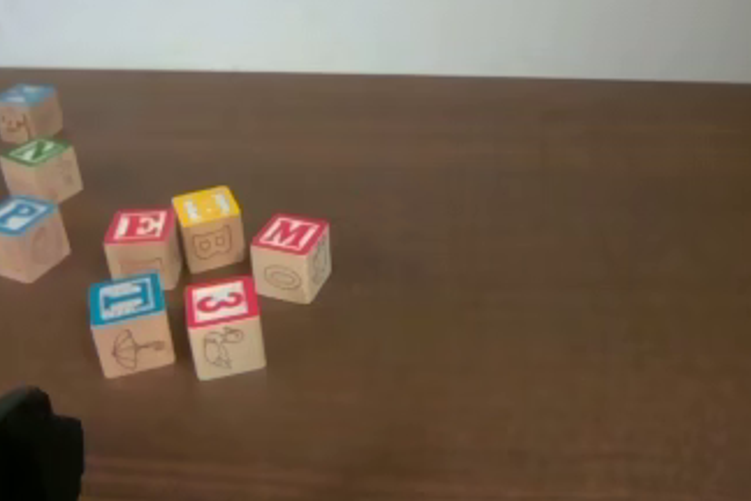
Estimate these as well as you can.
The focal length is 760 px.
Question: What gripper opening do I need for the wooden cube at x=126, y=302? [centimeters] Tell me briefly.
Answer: Around 3.0 cm, I'd say.

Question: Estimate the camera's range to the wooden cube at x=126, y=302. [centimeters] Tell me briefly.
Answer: About 32.7 cm.

